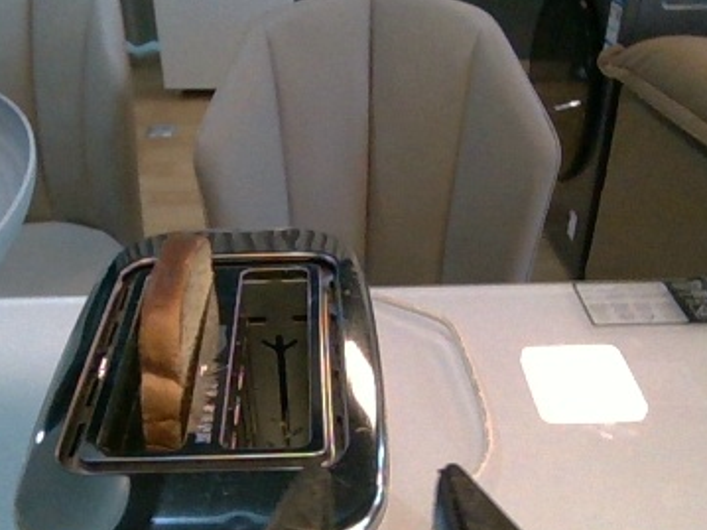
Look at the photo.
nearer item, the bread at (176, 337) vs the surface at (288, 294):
The bread at (176, 337)
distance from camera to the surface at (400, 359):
68.7 cm
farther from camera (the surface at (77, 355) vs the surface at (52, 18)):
The surface at (52, 18)
